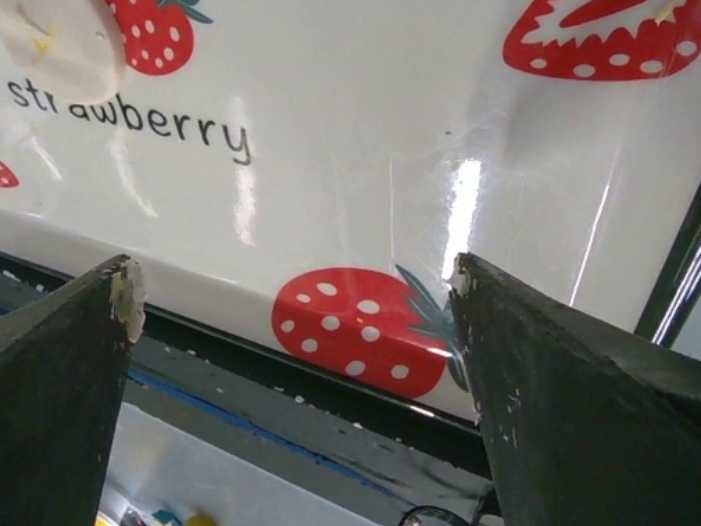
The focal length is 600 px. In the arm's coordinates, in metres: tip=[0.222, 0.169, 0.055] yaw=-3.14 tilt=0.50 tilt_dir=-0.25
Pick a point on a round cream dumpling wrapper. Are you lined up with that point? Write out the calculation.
Round cream dumpling wrapper: pixel (50, 18)
Where the gripper would land: (359, 169)
Error right in the image ≈ -0.102 m
Error up in the image ≈ 0.027 m
Image right, in the arm's axes = (cos(yaw), sin(yaw)) = (cos(-3.14), sin(-3.14)) = (-1.000, -0.002)
Image up, in the arm's axes = (-sin(yaw), cos(yaw)) = (0.002, -1.000)
Move = error right · image right + error up · image up = -0.102 · (-1.000, -0.002) + 0.027 · (0.002, -1.000) = (0.102, -0.027) m
Target = tip + move = (0.222, 0.169) + (0.102, -0.027) = (0.324, 0.142) m
Distance to move = √(0.102² + (-0.027)²) = 0.106 m
Lined up (within 0.02 m)? 0.106 ≥ 0.02, so no
